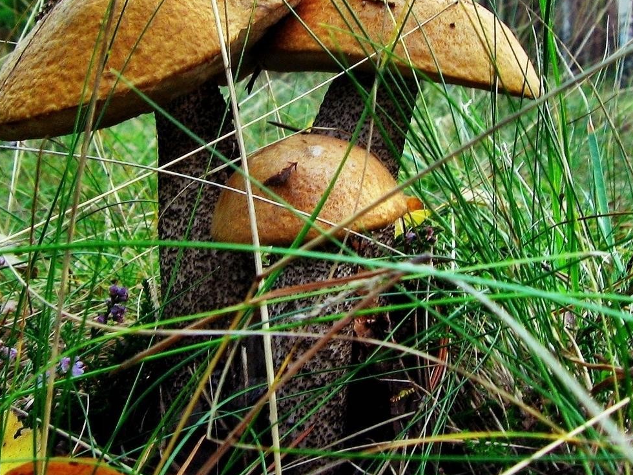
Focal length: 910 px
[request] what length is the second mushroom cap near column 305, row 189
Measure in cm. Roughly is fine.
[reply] 6 centimeters
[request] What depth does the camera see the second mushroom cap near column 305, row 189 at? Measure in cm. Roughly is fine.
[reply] 29 centimeters
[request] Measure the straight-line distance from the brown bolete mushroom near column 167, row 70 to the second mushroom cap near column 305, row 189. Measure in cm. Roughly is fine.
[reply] 6 centimeters
